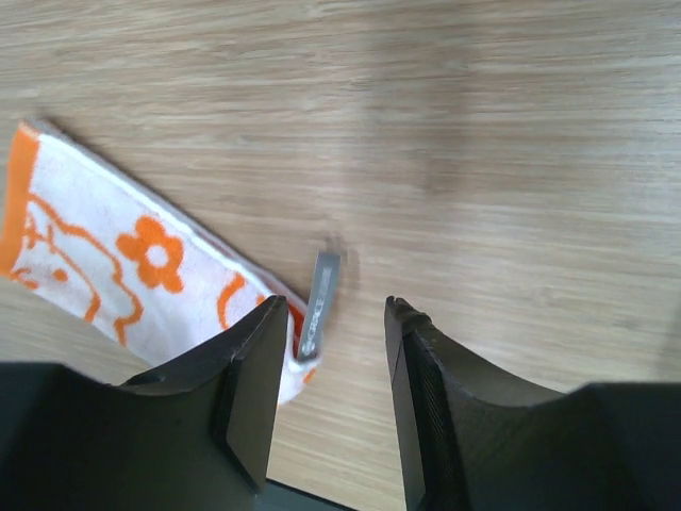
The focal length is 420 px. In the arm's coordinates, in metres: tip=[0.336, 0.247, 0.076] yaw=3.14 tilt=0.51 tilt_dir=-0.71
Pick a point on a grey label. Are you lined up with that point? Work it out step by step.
Grey label: pixel (325, 281)
Where the gripper would land: (388, 229)
Error right in the image ≈ -0.031 m
Error up in the image ≈ -0.037 m
Image right, in the arm's axes = (cos(yaw), sin(yaw)) = (cos(3.14), sin(3.14)) = (-1.000, 0.002)
Image up, in the arm's axes = (-sin(yaw), cos(yaw)) = (-0.002, -1.000)
Move = error right · image right + error up · image up = -0.031 · (-1.000, 0.002) + (-0.037) · (-0.002, -1.000) = (0.031, 0.037) m
New position = tip + move = (0.336, 0.247) + (0.031, 0.037) = (0.367, 0.284) m
Length of the move = √(0.031² + 0.037²) = 0.048 m
Lined up (within 0.02 m)? 0.048 ≥ 0.02, so no
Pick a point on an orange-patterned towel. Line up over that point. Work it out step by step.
Orange-patterned towel: pixel (90, 240)
Where the gripper would land: (388, 229)
Error right in the image ≈ -0.193 m
Error up in the image ≈ -0.040 m
Image right, in the arm's axes = (cos(yaw), sin(yaw)) = (cos(3.14), sin(3.14)) = (-1.000, 0.002)
Image up, in the arm's axes = (-sin(yaw), cos(yaw)) = (-0.002, -1.000)
Move = error right · image right + error up · image up = -0.193 · (-1.000, 0.002) + (-0.040) · (-0.002, -1.000) = (0.193, 0.040) m
New position = tip + move = (0.336, 0.247) + (0.193, 0.040) = (0.529, 0.287) m
Length of the move = √(0.193² + 0.040²) = 0.197 m
Lined up to begin with (within 0.02 m)? 0.197 ≥ 0.02, so no
